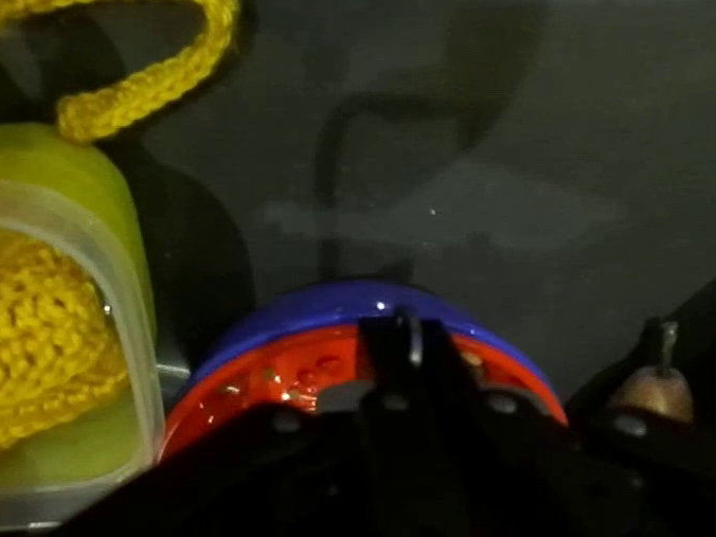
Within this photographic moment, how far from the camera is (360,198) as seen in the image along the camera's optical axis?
0.257 meters

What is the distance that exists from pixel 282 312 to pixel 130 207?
5.7 centimetres

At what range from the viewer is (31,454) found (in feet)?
0.757

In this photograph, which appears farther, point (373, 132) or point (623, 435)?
point (373, 132)

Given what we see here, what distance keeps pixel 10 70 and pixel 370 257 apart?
0.425 feet

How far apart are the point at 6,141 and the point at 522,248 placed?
170 mm

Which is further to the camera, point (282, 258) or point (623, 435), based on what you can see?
point (282, 258)

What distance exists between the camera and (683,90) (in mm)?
248

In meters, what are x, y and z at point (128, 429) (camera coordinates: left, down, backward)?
(0.070, 0.049, -0.229)

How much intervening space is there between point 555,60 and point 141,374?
14.9cm

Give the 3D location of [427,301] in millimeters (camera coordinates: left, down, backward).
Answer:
(-22, 11, -252)

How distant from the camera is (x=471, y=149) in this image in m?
0.252

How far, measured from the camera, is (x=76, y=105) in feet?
0.691

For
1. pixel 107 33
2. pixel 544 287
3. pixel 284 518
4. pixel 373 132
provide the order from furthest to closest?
pixel 544 287
pixel 373 132
pixel 107 33
pixel 284 518

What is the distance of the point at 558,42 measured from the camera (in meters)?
0.234

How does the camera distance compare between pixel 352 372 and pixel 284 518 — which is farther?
pixel 352 372

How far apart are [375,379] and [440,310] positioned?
102 millimetres

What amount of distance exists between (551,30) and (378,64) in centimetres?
4.9

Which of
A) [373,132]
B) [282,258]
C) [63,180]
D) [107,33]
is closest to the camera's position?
[63,180]

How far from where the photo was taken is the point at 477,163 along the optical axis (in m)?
0.255

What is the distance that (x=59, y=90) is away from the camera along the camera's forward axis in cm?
22.3

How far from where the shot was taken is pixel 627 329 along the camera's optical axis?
0.994 feet

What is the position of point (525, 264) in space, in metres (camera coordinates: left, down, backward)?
(-0.058, -0.001, -0.280)
